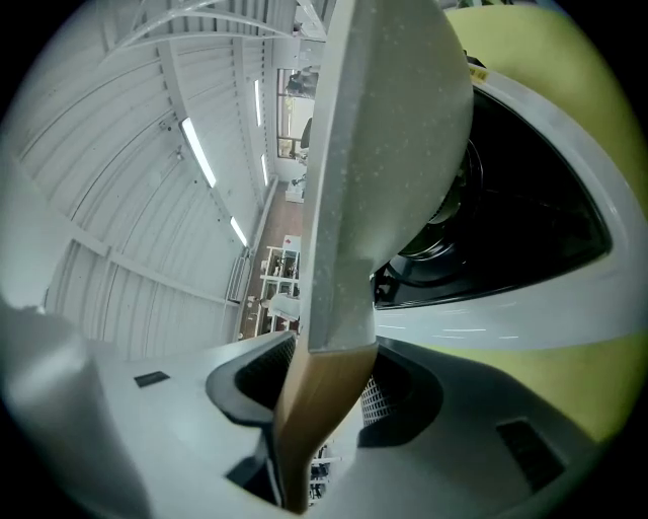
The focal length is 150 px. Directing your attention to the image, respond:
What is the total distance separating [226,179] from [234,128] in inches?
48.98

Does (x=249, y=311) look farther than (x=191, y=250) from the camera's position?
Yes

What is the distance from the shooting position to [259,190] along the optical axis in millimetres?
4464

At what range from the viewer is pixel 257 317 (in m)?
3.915

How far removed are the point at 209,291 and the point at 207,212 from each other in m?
1.750

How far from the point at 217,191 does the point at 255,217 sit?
2410 millimetres

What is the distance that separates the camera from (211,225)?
2.798 metres

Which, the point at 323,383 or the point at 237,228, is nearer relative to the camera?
the point at 323,383

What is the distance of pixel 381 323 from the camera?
6.79 inches

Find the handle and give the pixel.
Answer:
(319, 405)

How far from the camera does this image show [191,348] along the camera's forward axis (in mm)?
2226

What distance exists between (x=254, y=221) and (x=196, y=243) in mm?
2669

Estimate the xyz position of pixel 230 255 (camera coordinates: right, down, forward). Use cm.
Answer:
(-260.7, -6.0, 390.2)

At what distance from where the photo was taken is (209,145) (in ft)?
6.666

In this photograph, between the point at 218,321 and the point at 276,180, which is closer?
the point at 218,321

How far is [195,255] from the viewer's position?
243.7 centimetres

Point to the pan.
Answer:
[390, 152]

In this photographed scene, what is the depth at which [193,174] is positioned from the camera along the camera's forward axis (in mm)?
1927

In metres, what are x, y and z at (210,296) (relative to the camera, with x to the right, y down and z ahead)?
(-2.404, 0.818, 2.762)
